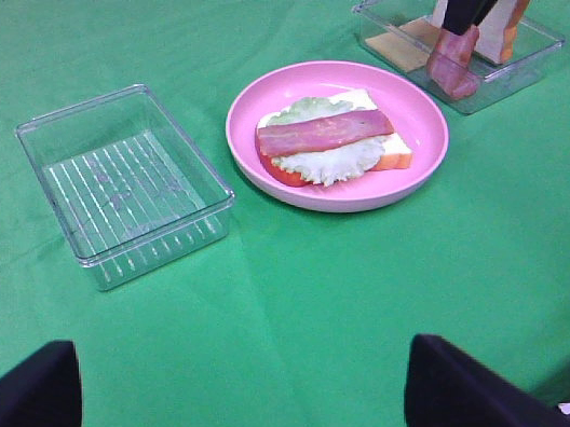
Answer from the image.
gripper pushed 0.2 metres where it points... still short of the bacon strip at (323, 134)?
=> yes
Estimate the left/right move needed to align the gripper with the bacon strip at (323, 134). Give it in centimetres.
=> right: 8.4 centimetres
